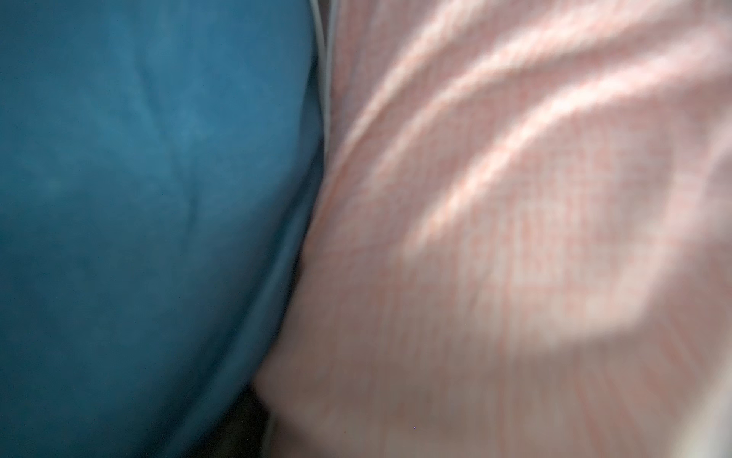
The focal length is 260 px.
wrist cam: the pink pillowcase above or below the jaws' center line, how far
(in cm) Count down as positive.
-2.9
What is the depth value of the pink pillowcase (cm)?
6.7
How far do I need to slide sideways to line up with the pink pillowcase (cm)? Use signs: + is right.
1.2
